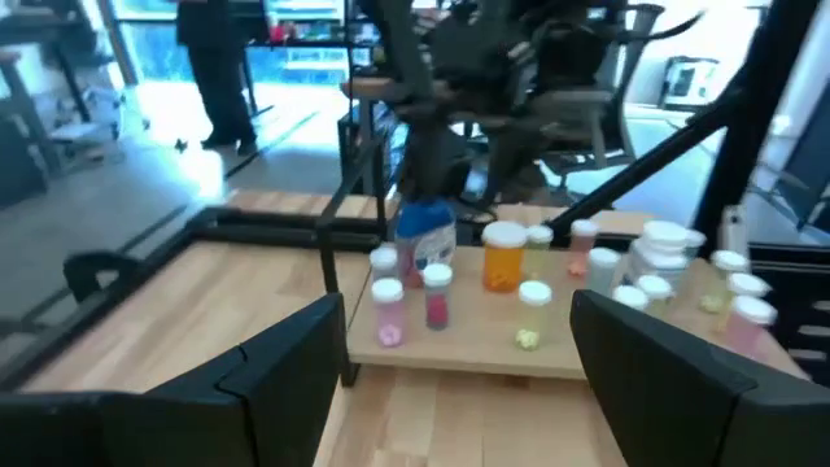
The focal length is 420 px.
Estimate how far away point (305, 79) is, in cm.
415.0
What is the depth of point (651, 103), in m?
3.87
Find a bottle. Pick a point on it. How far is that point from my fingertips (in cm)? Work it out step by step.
Where the fingertips would meet: at (458, 311), depth ≈ 11.0 cm
Bottle: at (424, 231), depth ≈ 42.6 cm
Forward = object depth − fingertip depth = 42.6 − 11.0 = 31.6 cm
Right of the fingertips ≈ -0.5 cm
Down from the fingertips ≈ -2.5 cm
Distance = √(forward² + right² + down²) = √(31.6² + (-0.5)² + (-2.5)²) = 31.7 cm
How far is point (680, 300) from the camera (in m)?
0.44
